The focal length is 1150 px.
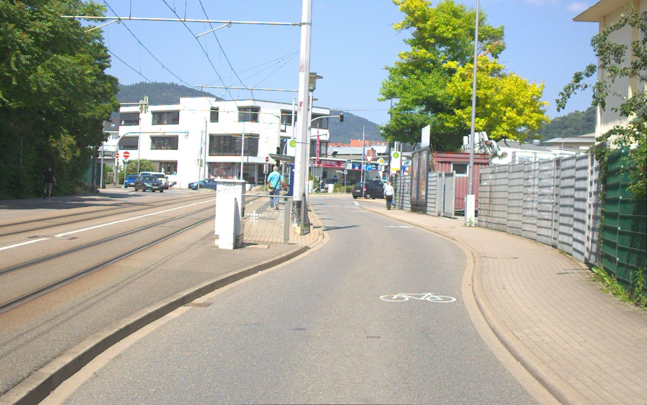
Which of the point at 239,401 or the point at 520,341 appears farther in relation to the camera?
the point at 520,341

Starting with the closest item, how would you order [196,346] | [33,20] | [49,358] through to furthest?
1. [49,358]
2. [196,346]
3. [33,20]

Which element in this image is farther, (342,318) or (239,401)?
(342,318)

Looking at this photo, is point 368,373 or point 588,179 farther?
point 588,179

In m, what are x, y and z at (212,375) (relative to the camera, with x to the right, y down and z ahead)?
(-0.84, 1.35, 8.90)

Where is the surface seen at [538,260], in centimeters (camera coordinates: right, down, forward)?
(417, 117, 2212)

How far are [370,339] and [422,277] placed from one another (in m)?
7.11

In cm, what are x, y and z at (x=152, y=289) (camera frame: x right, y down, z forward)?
(-207, 111, 1418)

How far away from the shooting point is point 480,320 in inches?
501

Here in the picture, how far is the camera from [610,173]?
18.4 metres

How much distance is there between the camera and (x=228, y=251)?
2157 cm

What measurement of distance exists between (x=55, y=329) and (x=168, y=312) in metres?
2.24

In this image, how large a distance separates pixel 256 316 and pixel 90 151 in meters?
58.6

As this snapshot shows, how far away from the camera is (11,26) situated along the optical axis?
1671 inches

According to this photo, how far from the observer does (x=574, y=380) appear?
855cm

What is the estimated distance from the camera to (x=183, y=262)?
60.5 feet

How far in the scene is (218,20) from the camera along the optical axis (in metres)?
32.9

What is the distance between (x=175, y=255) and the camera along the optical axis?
19.8m

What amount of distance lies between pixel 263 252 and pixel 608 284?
7567 millimetres

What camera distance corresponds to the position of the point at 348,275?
18.5 m

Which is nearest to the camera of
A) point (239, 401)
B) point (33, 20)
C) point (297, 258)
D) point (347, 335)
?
point (239, 401)

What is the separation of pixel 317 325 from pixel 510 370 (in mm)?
3076

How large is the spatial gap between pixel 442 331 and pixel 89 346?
3.85 m
